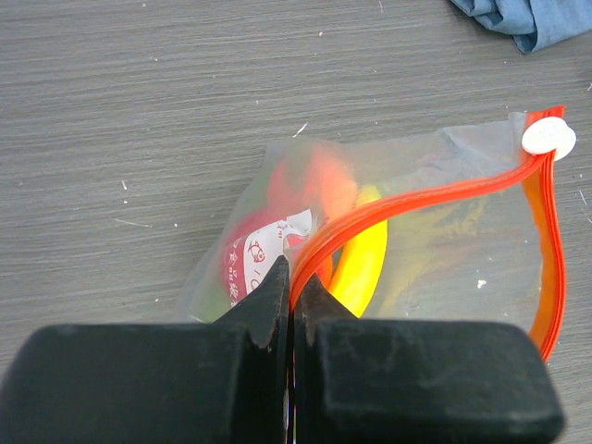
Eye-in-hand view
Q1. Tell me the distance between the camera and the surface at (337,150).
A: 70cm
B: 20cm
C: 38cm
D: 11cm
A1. C: 38cm

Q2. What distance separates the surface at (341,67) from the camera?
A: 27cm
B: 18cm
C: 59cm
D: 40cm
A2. D: 40cm

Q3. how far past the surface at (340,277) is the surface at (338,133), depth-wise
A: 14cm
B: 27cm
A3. A: 14cm

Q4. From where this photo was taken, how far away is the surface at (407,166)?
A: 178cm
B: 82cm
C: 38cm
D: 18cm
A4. C: 38cm

